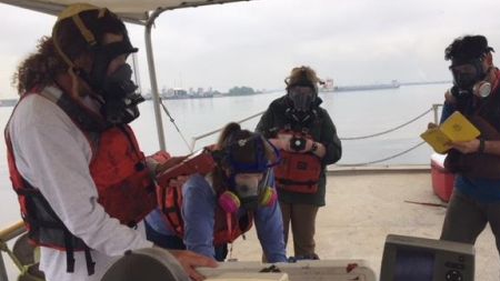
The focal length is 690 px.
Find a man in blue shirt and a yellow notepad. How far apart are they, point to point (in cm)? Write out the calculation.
Man in blue shirt: pixel (495, 162), depth: about 369.3 cm
Yellow notepad: pixel (450, 132), depth: about 366.3 cm
Gap in the image plane: about 29.1 cm
Depth gap = 369.3 - 366.3 = 3.0 cm
Distance = sqrt(gap in the image plane^2 + depth gap^2) = sqrt(29.1^2 + 3.0^2) = 29.3 cm
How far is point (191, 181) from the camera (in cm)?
327.4
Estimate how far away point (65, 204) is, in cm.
261.3
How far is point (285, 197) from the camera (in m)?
4.46
